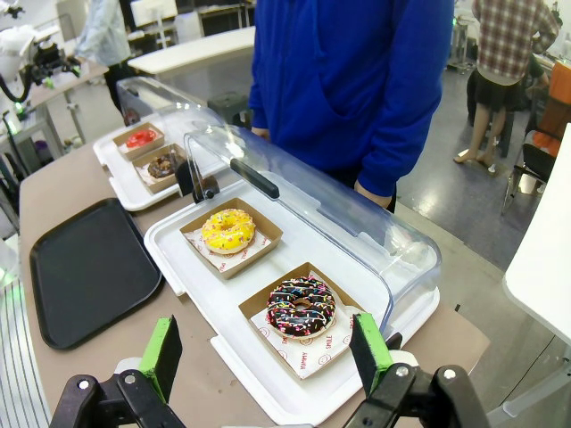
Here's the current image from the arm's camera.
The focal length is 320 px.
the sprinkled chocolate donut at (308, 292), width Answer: I'd say 9.2 centimeters.
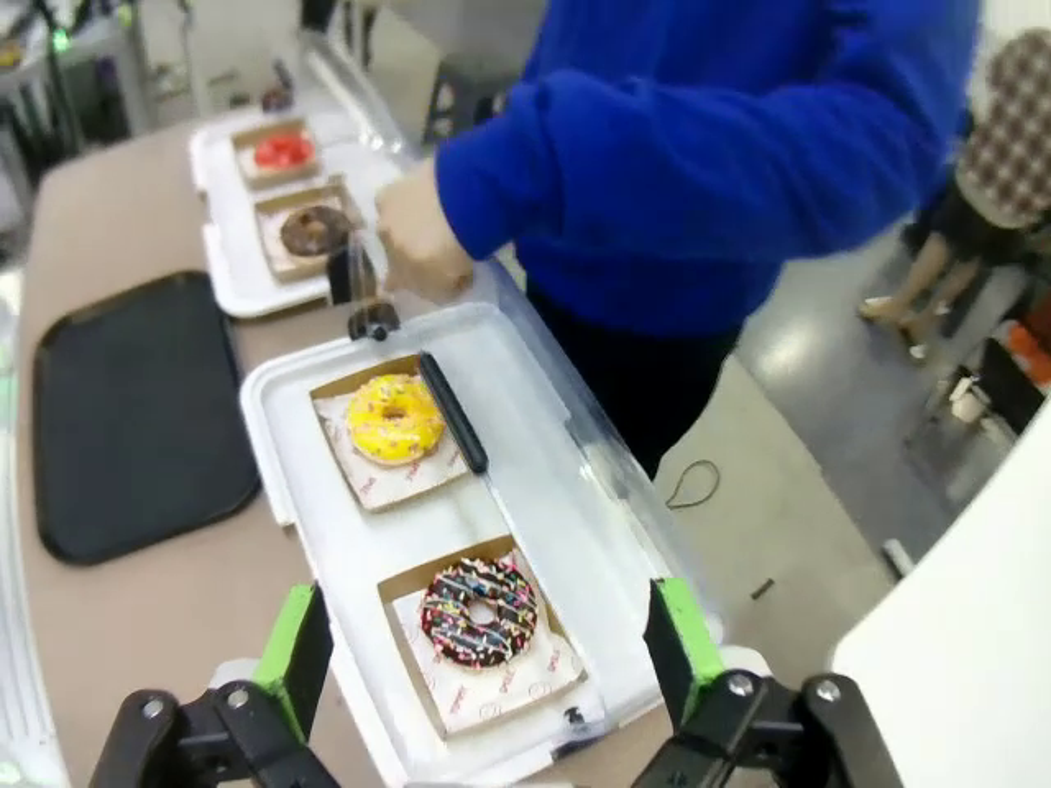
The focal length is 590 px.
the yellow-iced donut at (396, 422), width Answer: I'd say 8.5 centimeters.
